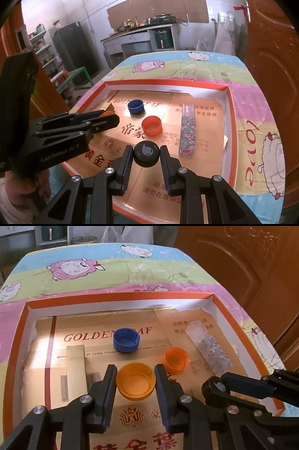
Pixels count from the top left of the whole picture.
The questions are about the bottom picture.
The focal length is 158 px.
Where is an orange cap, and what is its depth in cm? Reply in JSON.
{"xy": [176, 360], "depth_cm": 17.3}
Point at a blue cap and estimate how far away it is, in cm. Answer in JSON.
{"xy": [127, 340], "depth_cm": 18.2}
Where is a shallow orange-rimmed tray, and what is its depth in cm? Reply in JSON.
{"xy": [17, 344], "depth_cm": 13.9}
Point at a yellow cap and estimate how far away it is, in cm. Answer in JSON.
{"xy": [136, 382], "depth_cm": 11.8}
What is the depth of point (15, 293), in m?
0.231
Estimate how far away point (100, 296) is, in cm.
20.2
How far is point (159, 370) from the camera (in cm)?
10.9
